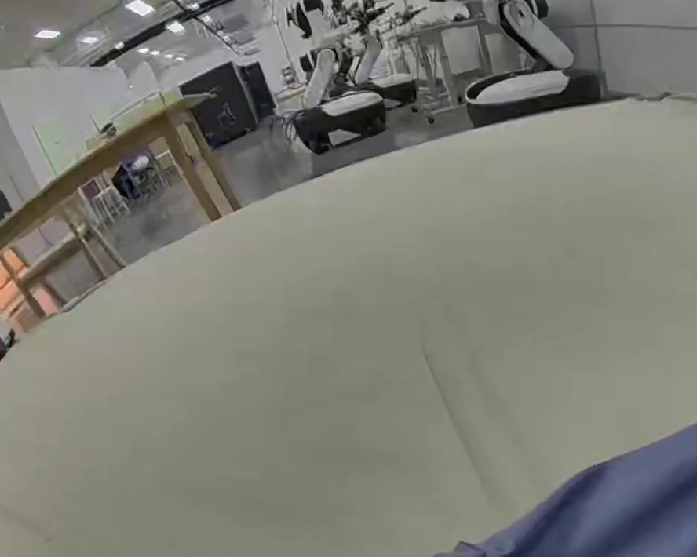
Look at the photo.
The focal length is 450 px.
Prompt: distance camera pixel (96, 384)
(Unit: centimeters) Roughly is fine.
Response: 47 centimeters.

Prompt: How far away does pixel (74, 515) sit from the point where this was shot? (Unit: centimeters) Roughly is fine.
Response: 29 centimeters.

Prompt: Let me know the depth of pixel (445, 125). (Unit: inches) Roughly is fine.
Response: 122 inches.

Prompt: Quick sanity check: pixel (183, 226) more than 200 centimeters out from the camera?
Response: Yes.

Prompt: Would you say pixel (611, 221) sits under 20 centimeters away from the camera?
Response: No.

